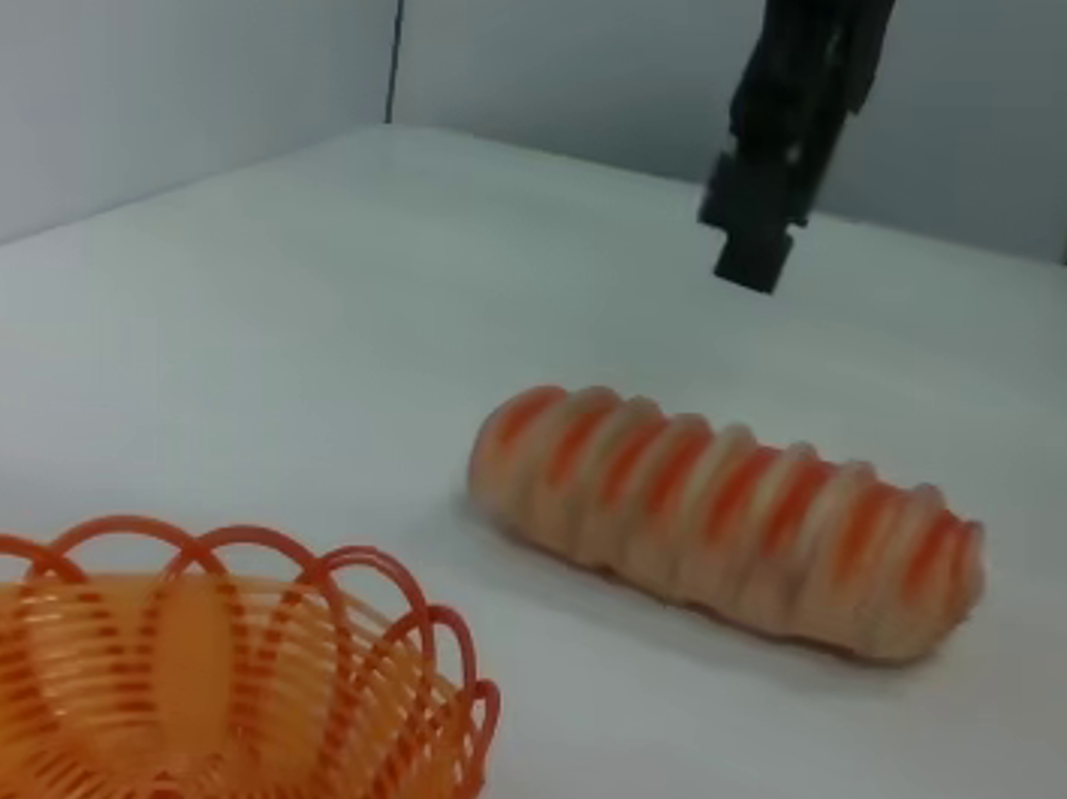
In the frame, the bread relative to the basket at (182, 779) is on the right.
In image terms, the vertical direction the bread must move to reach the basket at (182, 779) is down.
